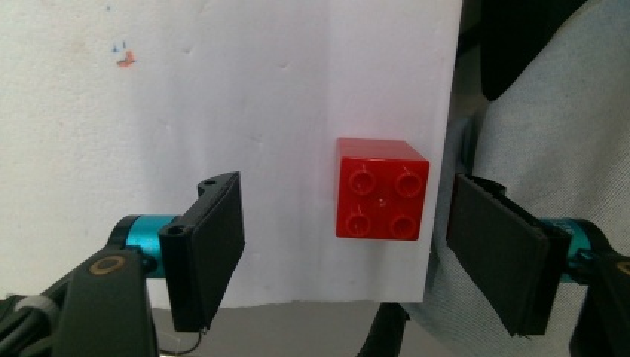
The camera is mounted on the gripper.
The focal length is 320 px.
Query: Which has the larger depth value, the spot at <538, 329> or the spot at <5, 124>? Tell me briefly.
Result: The spot at <5, 124> sits farther back.
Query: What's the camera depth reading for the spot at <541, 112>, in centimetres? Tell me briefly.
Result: Close to 17.6 cm.
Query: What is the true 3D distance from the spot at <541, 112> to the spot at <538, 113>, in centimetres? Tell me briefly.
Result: About 0.2 cm, straight-line.
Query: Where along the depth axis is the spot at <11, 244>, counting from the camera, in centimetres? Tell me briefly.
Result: Maybe 17.3 cm.
